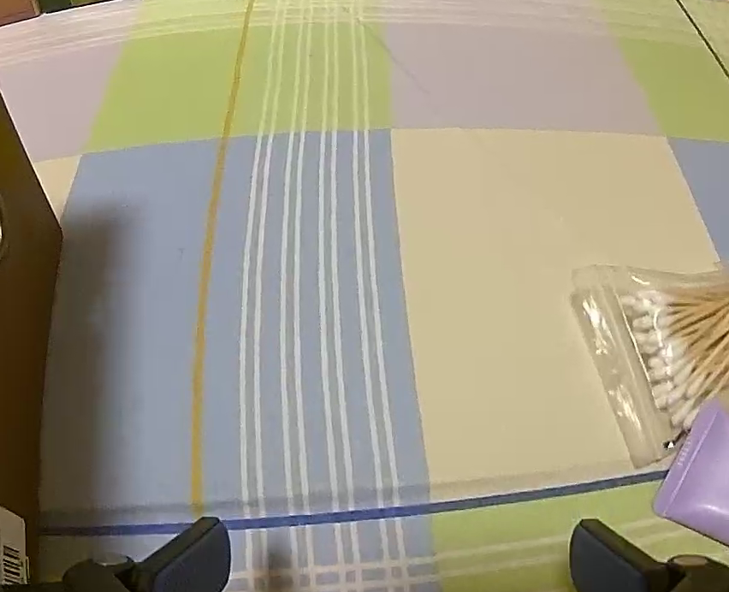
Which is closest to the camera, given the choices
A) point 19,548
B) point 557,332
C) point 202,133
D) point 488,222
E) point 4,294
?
point 19,548

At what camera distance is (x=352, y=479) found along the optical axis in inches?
7.85

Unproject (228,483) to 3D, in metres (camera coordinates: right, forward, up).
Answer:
(-0.045, 0.197, -0.060)

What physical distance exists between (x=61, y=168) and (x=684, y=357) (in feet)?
0.92

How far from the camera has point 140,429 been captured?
205 millimetres

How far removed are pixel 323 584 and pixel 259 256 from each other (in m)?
0.13

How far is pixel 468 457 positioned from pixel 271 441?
2.59 inches

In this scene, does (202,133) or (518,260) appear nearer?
(518,260)

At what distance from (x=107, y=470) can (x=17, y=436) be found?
1.33 inches

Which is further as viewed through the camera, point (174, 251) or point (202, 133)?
point (202, 133)

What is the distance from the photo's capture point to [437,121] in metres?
0.30

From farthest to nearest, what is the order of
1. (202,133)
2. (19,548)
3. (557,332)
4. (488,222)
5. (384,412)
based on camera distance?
(202,133), (488,222), (557,332), (384,412), (19,548)

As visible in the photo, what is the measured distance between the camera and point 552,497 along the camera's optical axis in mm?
197

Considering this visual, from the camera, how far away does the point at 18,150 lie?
19.7 centimetres

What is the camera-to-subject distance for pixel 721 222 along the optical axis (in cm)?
27.1

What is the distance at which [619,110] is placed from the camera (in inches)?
12.25

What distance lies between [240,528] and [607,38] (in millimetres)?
343

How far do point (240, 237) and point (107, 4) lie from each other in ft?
0.75

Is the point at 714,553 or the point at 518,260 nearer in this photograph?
the point at 714,553

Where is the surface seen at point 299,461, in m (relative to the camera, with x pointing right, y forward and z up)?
(-0.022, 0.202, -0.054)

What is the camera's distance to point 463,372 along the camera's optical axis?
0.22 m

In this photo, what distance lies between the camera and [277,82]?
1.012 feet

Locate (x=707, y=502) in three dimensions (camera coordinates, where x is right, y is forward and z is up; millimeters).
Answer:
(117, 185, -68)
